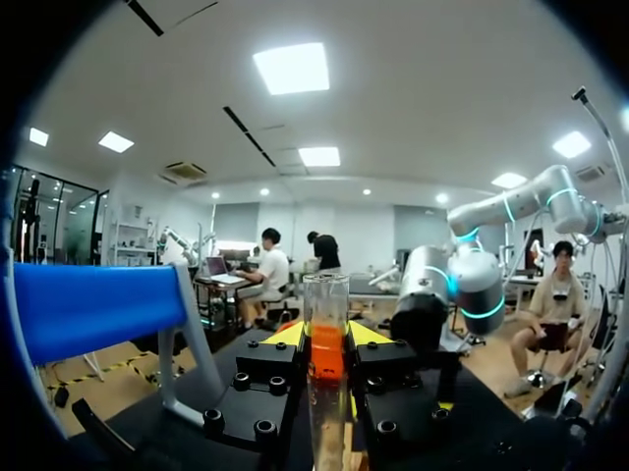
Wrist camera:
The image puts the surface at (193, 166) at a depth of 3.2 metres.
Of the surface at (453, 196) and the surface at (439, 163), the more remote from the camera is the surface at (453, 196).
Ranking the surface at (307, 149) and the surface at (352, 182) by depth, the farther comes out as the surface at (352, 182).
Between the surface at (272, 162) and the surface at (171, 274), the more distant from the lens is the surface at (272, 162).
